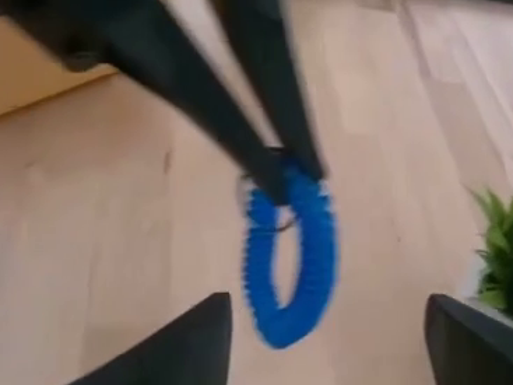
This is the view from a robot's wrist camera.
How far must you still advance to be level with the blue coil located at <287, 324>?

0.017m

